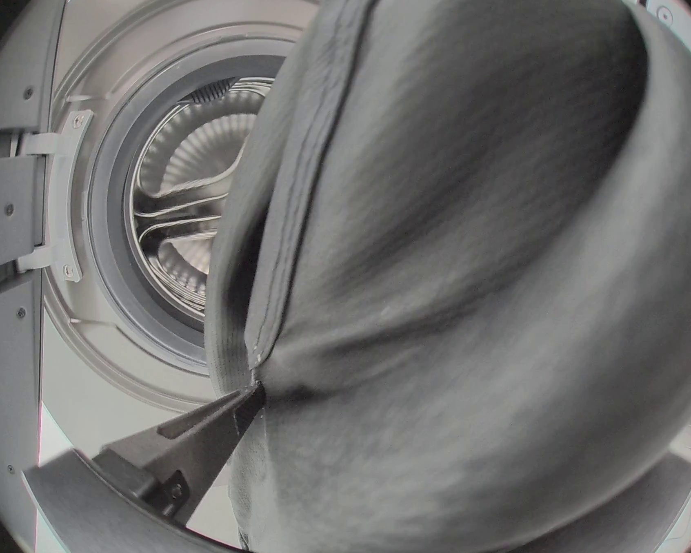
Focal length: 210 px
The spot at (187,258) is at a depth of 383 millimeters.
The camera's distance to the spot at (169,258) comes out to 355 millimeters.
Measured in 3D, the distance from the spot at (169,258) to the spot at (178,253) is 22 millimeters.
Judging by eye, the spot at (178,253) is 372 millimeters from the camera.
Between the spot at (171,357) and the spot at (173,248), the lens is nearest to the spot at (171,357).
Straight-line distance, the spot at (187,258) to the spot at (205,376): 302 millimeters.
